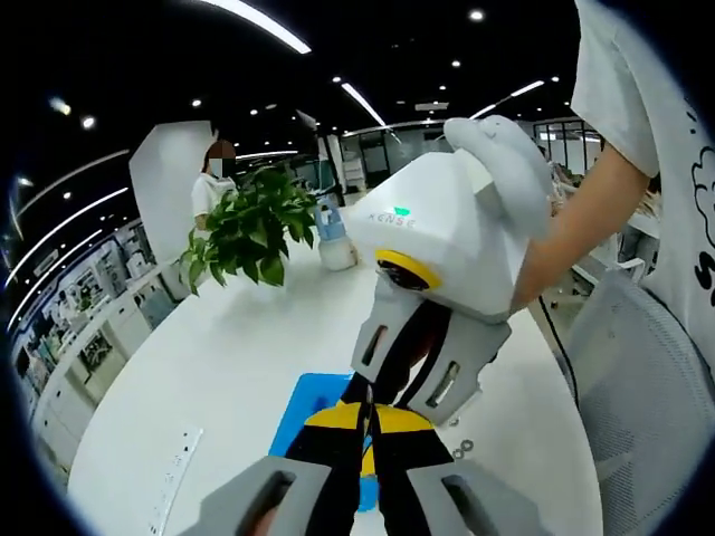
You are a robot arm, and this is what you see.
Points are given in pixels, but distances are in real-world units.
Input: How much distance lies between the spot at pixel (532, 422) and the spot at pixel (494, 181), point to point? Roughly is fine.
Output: 0.30 meters
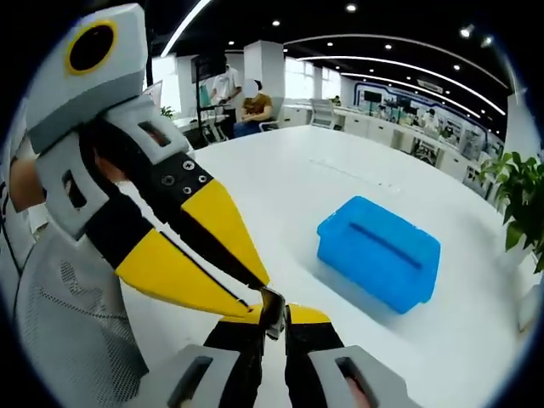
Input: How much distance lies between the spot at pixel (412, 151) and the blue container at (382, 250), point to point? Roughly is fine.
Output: 4.66 meters
